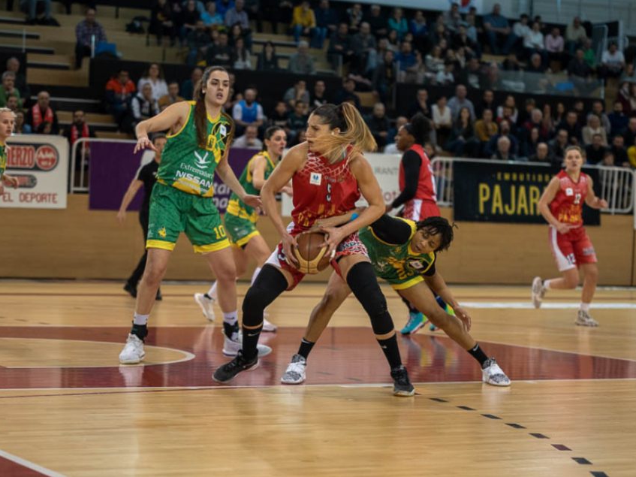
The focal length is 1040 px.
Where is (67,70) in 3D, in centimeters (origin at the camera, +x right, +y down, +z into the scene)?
(-493, -330, 2041)

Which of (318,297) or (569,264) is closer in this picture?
(569,264)

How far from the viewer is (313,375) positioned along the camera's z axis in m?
7.31

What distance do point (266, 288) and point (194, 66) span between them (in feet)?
45.9

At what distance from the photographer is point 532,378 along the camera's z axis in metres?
7.52

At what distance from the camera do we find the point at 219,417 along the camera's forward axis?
5546 millimetres

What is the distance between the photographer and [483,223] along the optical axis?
62.8 feet

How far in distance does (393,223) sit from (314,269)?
0.74 meters

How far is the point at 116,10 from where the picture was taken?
72.7ft

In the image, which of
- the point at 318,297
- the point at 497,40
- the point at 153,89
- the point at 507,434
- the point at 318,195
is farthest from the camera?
the point at 497,40

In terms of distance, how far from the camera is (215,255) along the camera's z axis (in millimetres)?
7670

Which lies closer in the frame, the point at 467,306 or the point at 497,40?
the point at 467,306

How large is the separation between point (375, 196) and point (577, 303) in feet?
32.8

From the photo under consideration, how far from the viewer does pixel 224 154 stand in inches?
306

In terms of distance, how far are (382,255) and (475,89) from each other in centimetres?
1608

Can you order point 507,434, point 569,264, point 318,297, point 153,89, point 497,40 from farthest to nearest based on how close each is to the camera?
point 497,40
point 153,89
point 318,297
point 569,264
point 507,434

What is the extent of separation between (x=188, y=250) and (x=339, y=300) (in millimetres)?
10629

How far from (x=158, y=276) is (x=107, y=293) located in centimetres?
724

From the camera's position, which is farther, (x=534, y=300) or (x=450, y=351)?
(x=534, y=300)

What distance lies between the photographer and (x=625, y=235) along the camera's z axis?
20271mm

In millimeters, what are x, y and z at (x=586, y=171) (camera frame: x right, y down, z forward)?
(5005, -1248, 19482)

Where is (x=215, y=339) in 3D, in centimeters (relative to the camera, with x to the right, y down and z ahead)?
(-93, 91, 941)

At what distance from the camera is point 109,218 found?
16.7m
